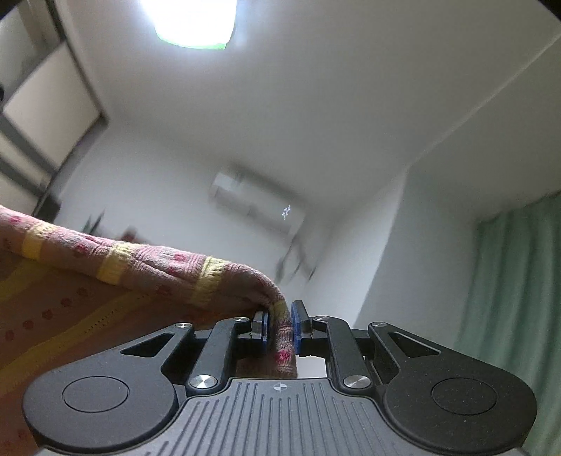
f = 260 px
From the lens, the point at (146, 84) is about 157.4 centimetres away.
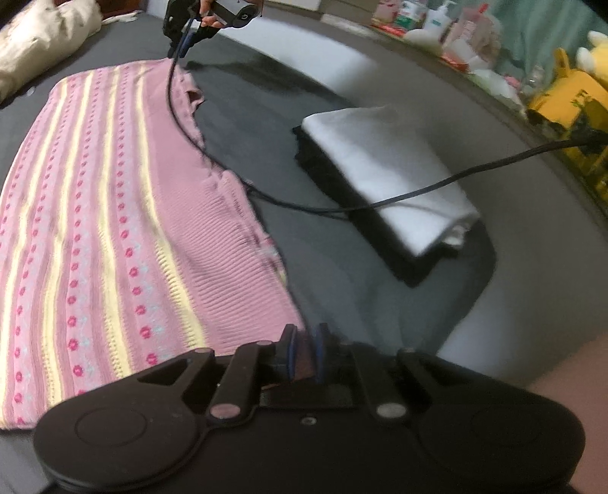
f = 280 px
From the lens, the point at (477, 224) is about 33.0 centimetres away.
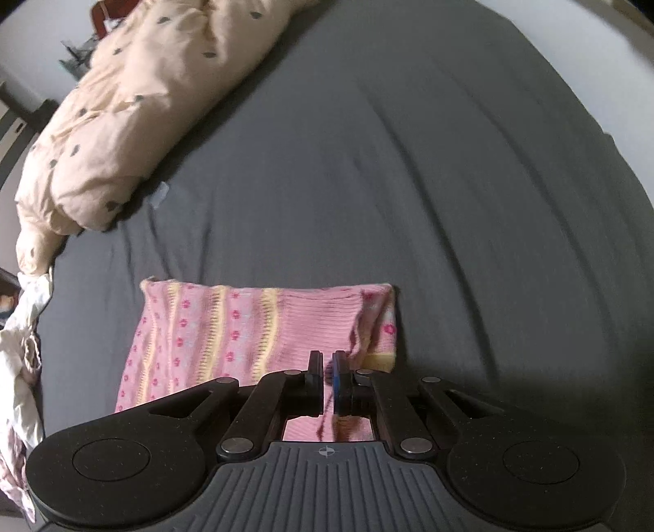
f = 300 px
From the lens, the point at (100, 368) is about 30.7 centimetres away.
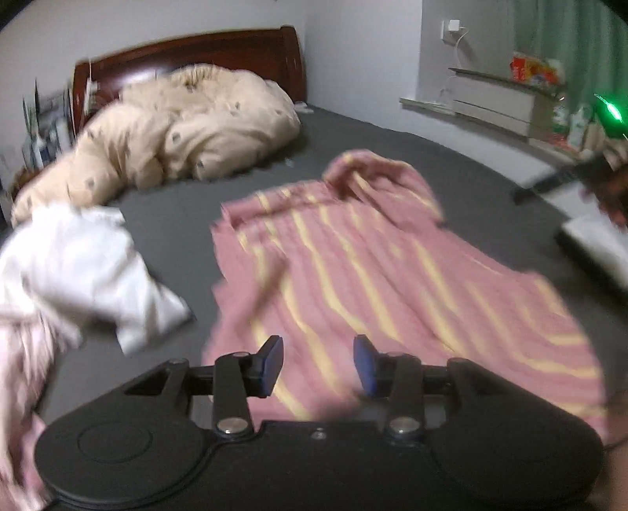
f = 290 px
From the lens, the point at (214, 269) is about 36.3 centimetres away.
